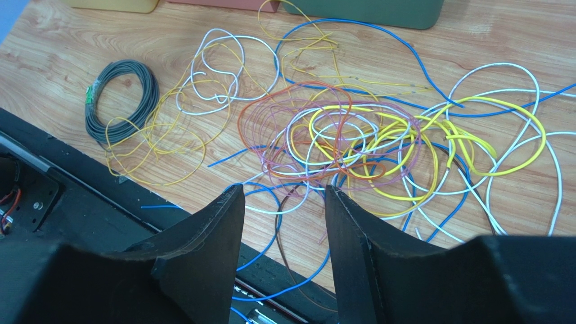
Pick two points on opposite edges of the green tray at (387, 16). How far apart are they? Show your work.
Physical size: about 14.4 cm
Opposite edges: (306, 14), (439, 14)
Size in pixels = 439 - 306 = 133 px
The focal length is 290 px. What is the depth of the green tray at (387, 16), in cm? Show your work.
Distance = focal length * physical size / size in pixels = 290 * 14.4 / 133 = 31.4 cm
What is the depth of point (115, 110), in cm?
40.4
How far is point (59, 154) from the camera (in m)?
0.424
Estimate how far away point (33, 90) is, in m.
0.472
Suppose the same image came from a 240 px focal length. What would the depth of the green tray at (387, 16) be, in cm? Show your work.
Distance = focal length * physical size / size in pixels = 240 * 14.4 / 133 = 26.0 cm
